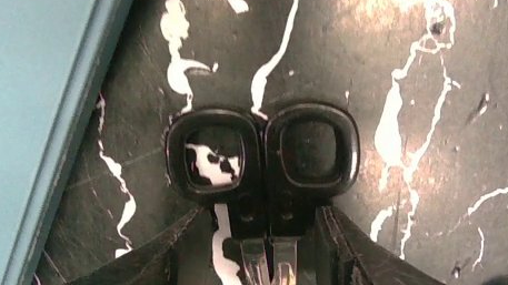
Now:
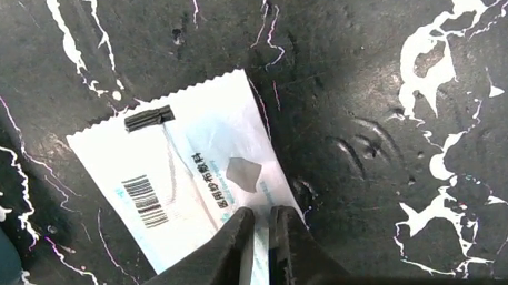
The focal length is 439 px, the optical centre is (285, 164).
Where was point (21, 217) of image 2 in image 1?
out of view
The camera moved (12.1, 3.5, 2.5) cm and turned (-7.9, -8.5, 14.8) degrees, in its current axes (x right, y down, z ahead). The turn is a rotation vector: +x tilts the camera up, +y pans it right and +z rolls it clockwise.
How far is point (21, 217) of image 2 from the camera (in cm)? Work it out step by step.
Same point in image 1: out of view, so can't triangulate
Depth ~ 15.7 cm
